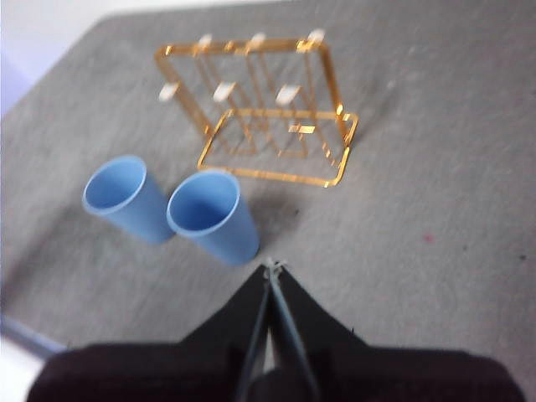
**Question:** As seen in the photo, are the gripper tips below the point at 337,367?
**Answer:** no

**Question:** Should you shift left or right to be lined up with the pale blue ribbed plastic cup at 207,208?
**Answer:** left

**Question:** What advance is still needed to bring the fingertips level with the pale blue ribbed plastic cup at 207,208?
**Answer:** 32.1 cm

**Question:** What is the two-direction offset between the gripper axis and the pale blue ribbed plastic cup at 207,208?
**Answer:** 8.3 cm left and 10.5 cm down

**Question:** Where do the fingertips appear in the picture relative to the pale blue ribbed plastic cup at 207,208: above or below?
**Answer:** below

